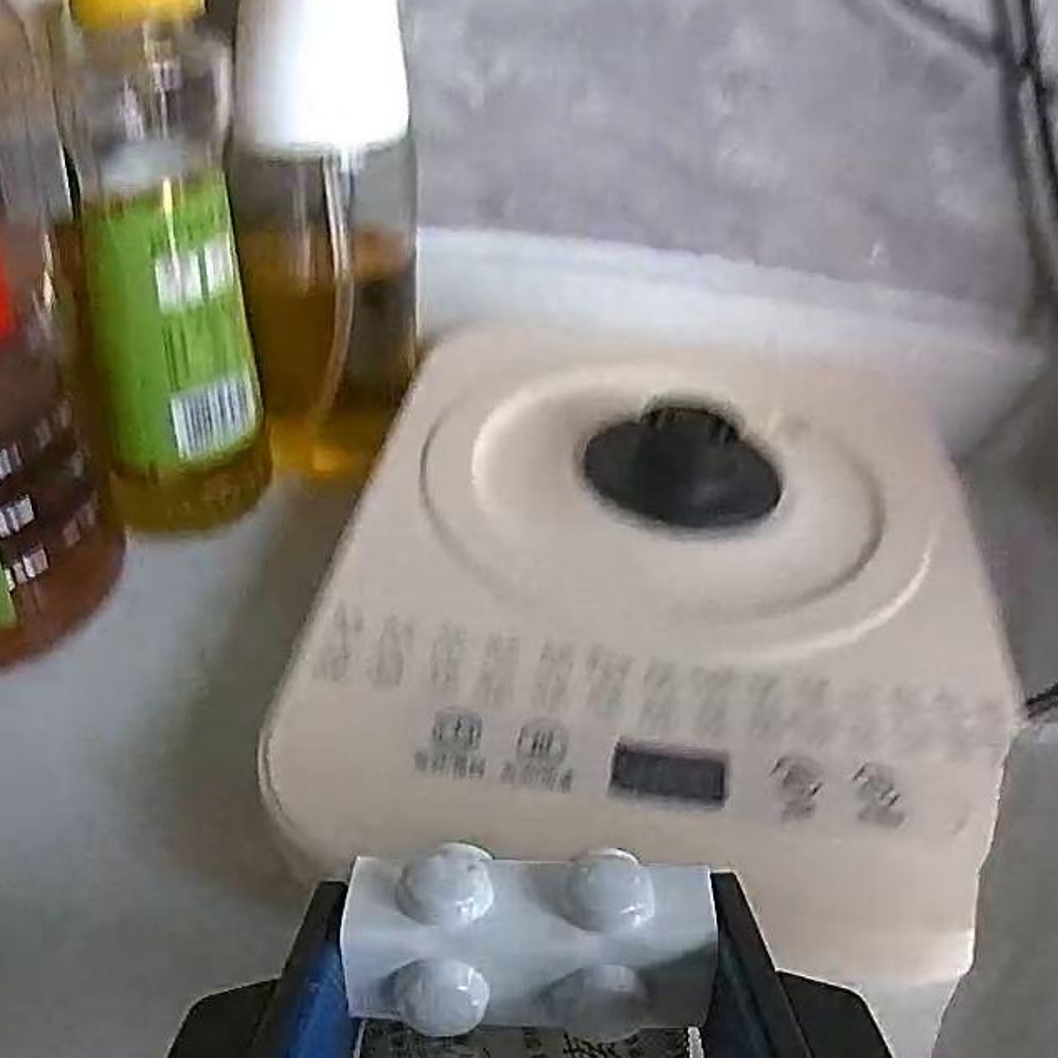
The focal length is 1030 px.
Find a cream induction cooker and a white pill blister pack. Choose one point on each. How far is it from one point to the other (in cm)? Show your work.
Cream induction cooker: at (657, 583), depth ≈ 25.1 cm
White pill blister pack: at (532, 958), depth ≈ 10.4 cm
Gap across the image ≈ 5.9 cm
Depth gap = 25.1 - 10.4 = 14.7 cm
Distance = √(gap across the image² + depth gap²) = √(5.9² + 14.7²) = 15.8 cm
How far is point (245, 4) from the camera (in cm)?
22.6
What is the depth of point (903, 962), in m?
0.185
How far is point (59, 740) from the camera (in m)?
0.238
